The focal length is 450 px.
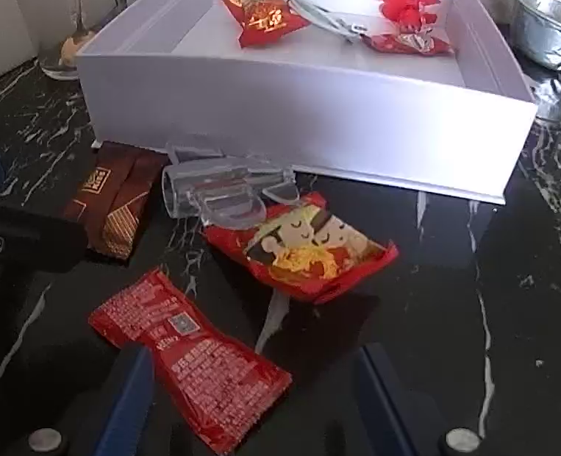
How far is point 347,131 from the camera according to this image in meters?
0.203

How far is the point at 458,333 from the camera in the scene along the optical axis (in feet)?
0.542

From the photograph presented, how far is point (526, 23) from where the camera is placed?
0.313 m

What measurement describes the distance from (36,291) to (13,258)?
0.217 feet

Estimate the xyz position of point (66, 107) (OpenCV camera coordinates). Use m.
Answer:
(-0.142, -0.081, 0.270)

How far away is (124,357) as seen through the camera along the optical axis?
4.17 inches

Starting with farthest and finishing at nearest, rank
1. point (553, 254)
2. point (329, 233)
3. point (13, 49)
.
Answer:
point (13, 49) > point (553, 254) > point (329, 233)

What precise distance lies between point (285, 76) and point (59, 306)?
13.7 cm

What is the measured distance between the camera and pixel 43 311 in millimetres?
166

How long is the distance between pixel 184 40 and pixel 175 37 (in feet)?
0.044

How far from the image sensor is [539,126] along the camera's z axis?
0.268m

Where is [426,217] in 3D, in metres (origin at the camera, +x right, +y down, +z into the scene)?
(0.069, -0.005, 0.207)

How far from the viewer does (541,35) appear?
30.7cm

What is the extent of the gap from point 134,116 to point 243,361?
0.137 meters

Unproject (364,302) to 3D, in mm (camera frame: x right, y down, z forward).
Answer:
(33, 29, 175)

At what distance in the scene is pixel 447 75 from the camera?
0.296 metres

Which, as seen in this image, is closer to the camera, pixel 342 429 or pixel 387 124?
pixel 342 429

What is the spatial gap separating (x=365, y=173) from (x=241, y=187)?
0.222ft

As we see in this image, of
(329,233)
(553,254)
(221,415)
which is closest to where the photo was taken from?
(221,415)

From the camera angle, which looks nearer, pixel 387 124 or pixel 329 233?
pixel 329 233

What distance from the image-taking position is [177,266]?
0.185 meters

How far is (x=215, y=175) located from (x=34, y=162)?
0.122 metres

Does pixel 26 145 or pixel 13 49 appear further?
pixel 13 49
